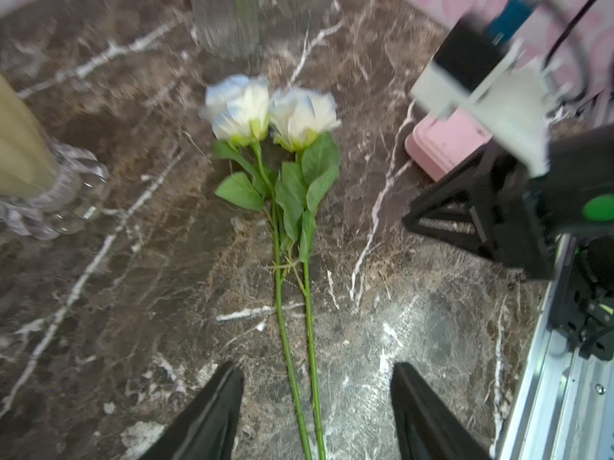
How far apart sideways are the gripper tips and the pink case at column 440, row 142, and in what direction? Reply in plain English.
The lateral move that lines the hand up with the pink case is 5.9 inches to the right.
How far does the hand have to reach forward to get level with the pink case? Reply in plain English.
The pink case lies ahead of the gripper tips, along the gripper axis, by 10.1 inches.
Robot, how far up or down in your own frame do you need to shift to line up with the pink case? Reply in plain English.
Relative to where the jaws point in the wrist view, the pink case is 1.4 inches up.
